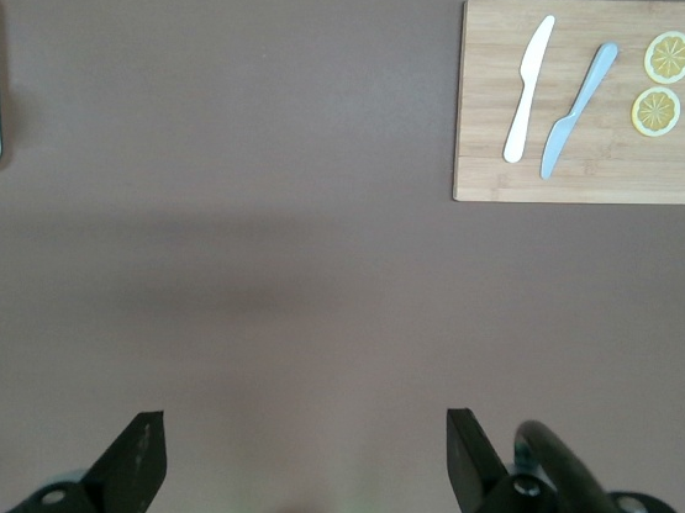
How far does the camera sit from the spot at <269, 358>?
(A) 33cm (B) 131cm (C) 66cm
(C)

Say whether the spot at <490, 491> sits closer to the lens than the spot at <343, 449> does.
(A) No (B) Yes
(B)

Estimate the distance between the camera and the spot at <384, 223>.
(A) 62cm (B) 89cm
(A)

